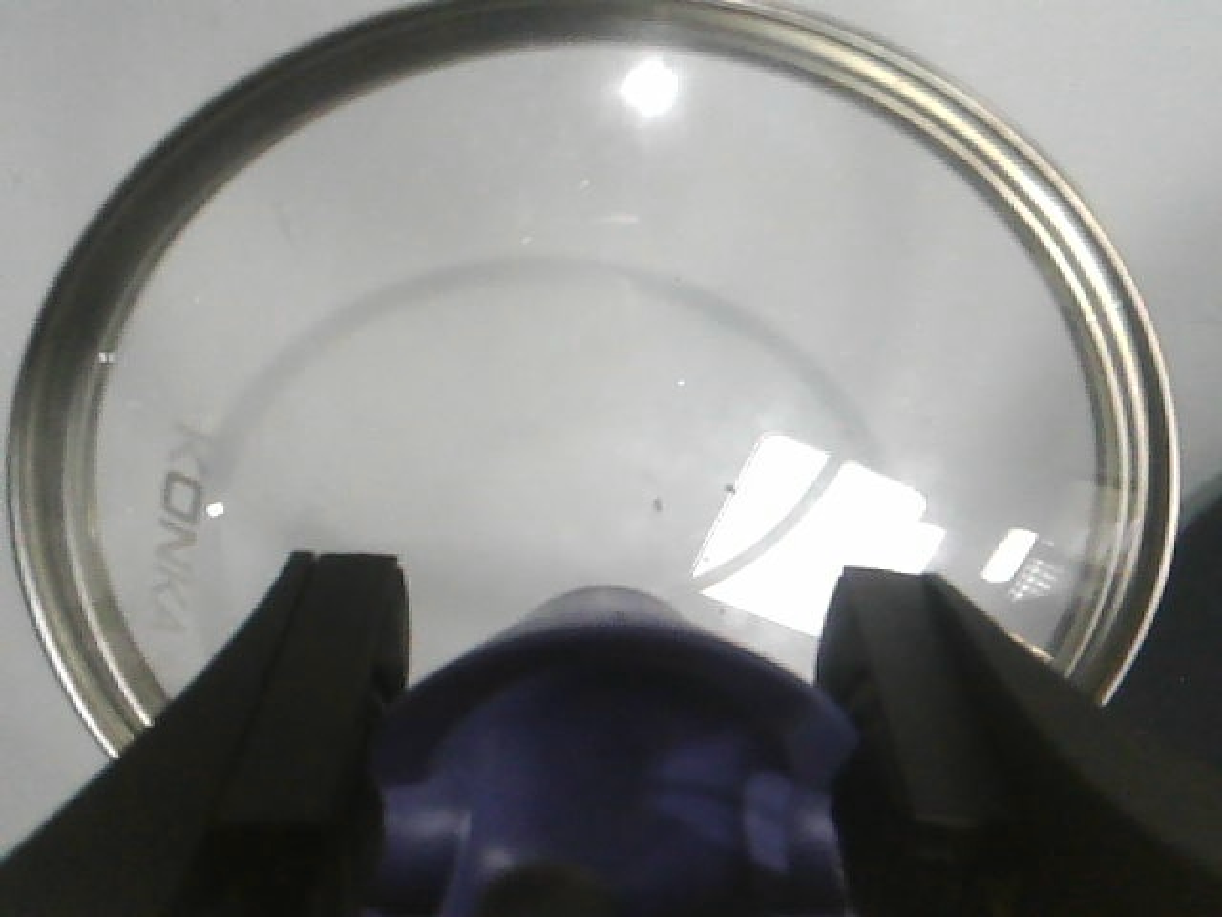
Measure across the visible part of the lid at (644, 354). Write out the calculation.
Physical span ~ 22.6 cm
Opposite edges: (19, 388), (1148, 327)
Span in pixels = sqrt((1148 - 19)**2 + (388 - 327)**2) = 1131 px
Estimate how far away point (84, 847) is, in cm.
6.7
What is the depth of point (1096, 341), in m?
0.198
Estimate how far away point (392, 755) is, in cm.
9.1
